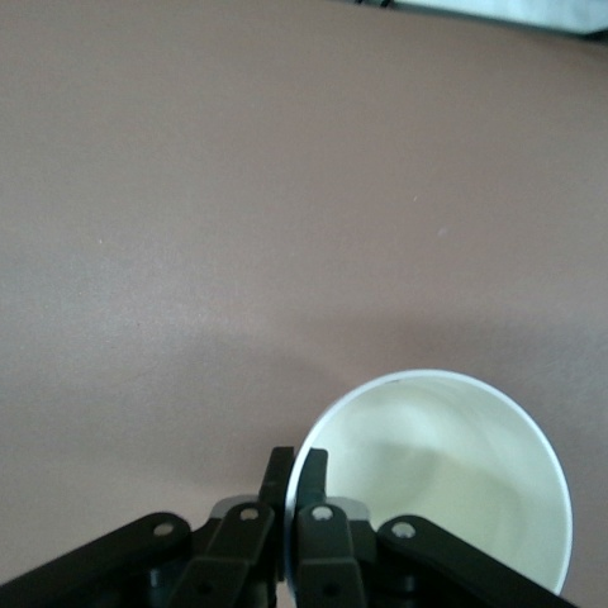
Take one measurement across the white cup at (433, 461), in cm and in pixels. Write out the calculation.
True span: about 7.6 cm
Edge pixels: (315, 426), (568, 501)
Span in the image = sqrt((568 - 315)^2 + (501 - 426)^2) = 264 px
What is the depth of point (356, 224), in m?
0.255
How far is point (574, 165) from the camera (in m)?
0.258
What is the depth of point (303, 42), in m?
0.260
